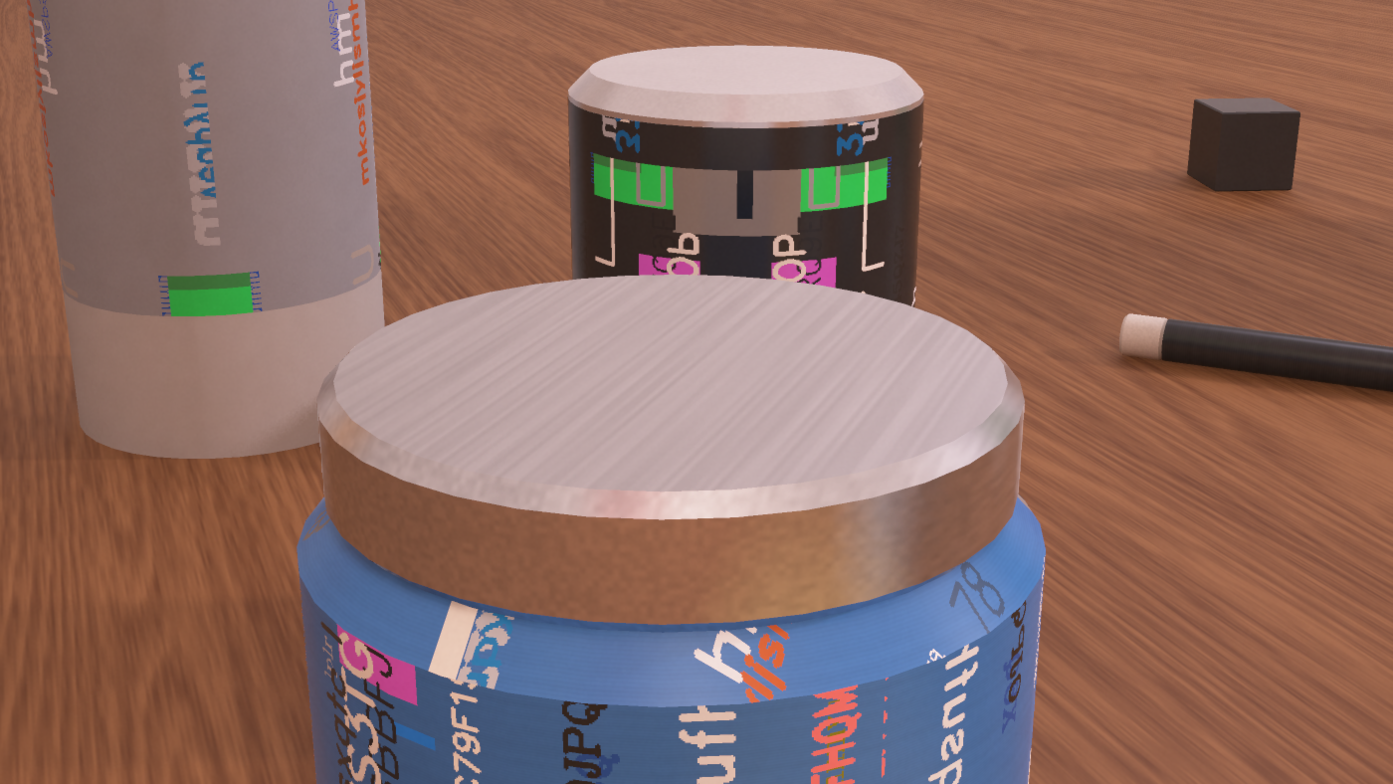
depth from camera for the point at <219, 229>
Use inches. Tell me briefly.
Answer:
Close to 17.6 inches.
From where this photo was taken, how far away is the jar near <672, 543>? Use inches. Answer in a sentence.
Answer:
The jar near <672, 543> sits about 6.5 inches away.
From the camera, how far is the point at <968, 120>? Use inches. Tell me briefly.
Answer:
36.7 inches, roughly.
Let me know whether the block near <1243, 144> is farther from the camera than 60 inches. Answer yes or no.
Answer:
no
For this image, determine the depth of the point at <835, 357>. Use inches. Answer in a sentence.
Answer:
It's about 8.0 inches away.
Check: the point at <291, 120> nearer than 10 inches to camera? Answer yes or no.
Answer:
no
